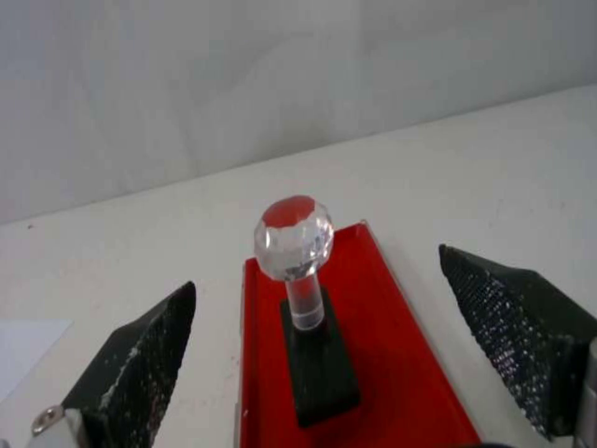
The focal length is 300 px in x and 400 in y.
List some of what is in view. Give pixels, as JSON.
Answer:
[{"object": "stamp", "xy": [307, 305]}]

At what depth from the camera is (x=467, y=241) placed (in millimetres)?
198
